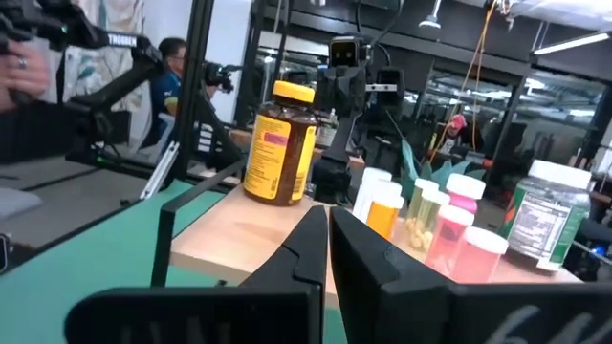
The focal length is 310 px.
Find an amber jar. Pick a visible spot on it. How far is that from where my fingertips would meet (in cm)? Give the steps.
Where the fingertips would meet: at (334, 223), depth ~ 10.9 cm
Amber jar: at (285, 119), depth ~ 31.7 cm
Ahead = object depth - fingertip depth = 31.7 - 10.9 = 20.8 cm
Right of the fingertips ~ -2.9 cm
Down from the fingertips ~ -7.0 cm
Total distance = sqrt(ahead**2 + right**2 + down**2) = sqrt(20.8**2 + (-2.9)**2 + (-7.0)**2) = 22.1 cm
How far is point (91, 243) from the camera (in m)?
0.442
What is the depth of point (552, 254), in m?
0.315
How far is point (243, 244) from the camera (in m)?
0.245
